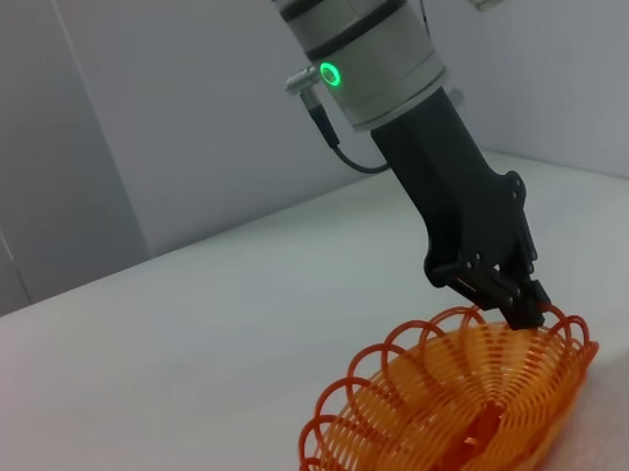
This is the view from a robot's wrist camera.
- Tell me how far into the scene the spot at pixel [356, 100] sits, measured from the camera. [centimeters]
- Approximately 39.9 centimeters
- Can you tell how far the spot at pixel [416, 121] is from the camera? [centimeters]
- Approximately 39.6 centimeters
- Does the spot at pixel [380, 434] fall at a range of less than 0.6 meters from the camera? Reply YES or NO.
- YES
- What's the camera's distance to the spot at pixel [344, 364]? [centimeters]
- Approximately 55.8 centimeters
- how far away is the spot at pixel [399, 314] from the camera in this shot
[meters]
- Approximately 0.608 meters
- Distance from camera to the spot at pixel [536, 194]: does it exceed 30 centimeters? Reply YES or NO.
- YES
